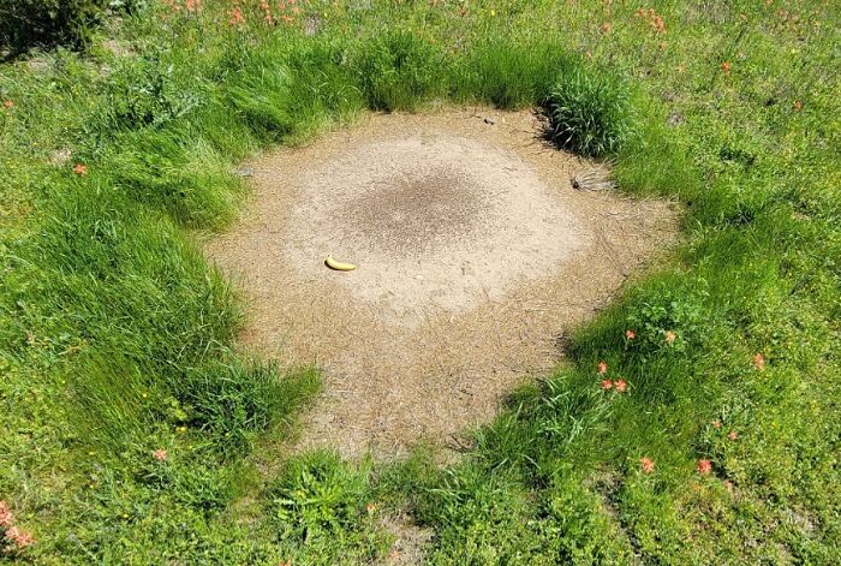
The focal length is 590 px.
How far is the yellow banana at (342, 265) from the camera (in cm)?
406.6
